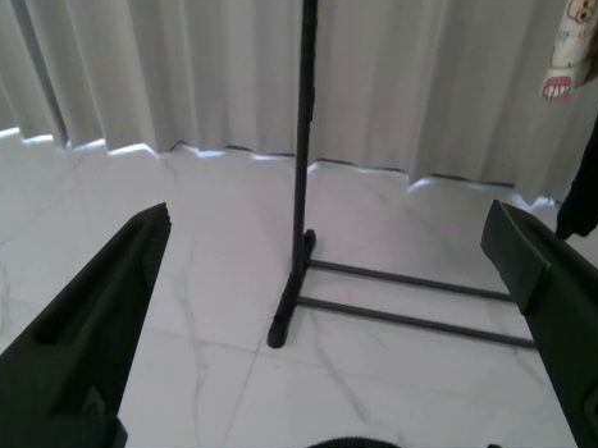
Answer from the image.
Estimate, in the real 3D scene, the distance from the spot at <247, 222> to the spot at <498, 328>.
=> 0.75 m
What depth would a depth sensor at the camera report for the spot at <498, 328>?
=> 1.00 m
What distance is the spot at <332, 234> from the camera at?
=> 1.27 m
distance from camera to the spot at <258, 414>?
=> 0.81 m
Which is further into the scene, the spot at <421, 265> or the spot at <442, 173>?
=> The spot at <442, 173>
In this picture, how far from the camera is the spot at <231, 186>?
=> 1.44 m
